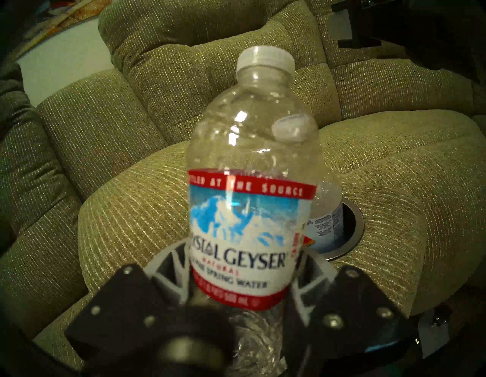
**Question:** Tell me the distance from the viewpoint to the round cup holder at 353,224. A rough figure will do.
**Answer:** 194 millimeters

